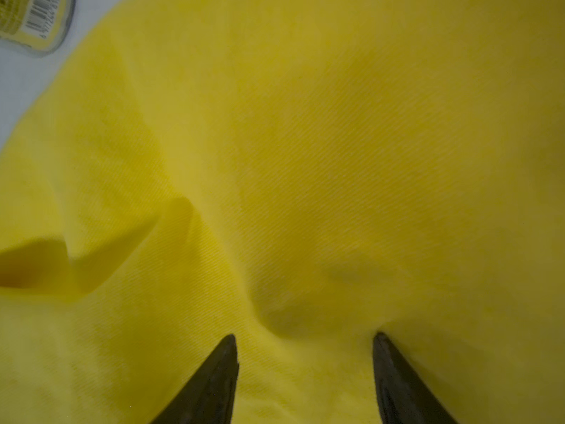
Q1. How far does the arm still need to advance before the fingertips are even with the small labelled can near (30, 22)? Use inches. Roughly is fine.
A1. about 3 inches

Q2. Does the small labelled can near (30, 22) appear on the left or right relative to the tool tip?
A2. left

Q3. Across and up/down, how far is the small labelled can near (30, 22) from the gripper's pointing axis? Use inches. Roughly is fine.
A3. left by 5 inches, then up by 4 inches

